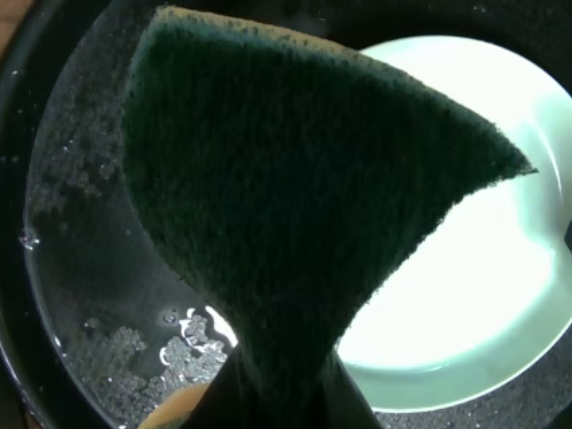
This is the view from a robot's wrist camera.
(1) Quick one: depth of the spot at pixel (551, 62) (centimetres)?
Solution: 21.1 cm
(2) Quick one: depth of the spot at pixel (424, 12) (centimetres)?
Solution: 20.0 cm
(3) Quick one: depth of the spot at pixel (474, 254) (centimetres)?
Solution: 23.3 cm
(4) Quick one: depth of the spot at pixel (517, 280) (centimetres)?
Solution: 23.7 cm
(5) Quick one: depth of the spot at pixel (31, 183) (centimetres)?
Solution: 20.4 cm
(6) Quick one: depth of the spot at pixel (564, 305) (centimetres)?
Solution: 23.6 cm
